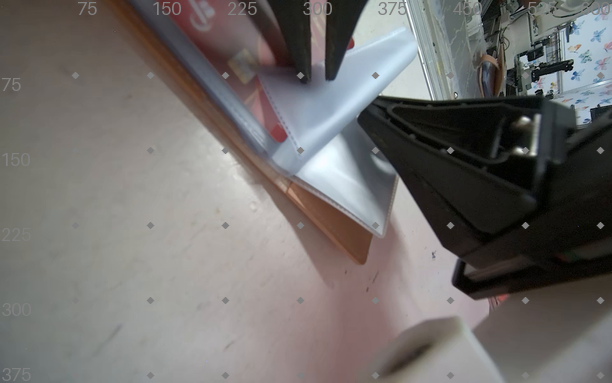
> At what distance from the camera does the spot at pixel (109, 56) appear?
around 6.0 centimetres
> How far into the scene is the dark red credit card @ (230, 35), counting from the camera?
around 7.4 centimetres
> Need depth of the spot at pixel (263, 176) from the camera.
around 8.9 centimetres
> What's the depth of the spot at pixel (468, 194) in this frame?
around 8.3 centimetres
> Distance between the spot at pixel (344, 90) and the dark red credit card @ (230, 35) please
around 5.3 centimetres
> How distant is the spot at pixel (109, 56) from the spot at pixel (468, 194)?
around 12.5 centimetres
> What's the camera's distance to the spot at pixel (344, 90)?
around 10.5 centimetres
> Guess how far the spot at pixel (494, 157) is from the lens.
around 8.6 centimetres
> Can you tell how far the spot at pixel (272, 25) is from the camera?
around 8.5 centimetres
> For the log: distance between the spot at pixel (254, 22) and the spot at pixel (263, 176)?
around 5.4 centimetres
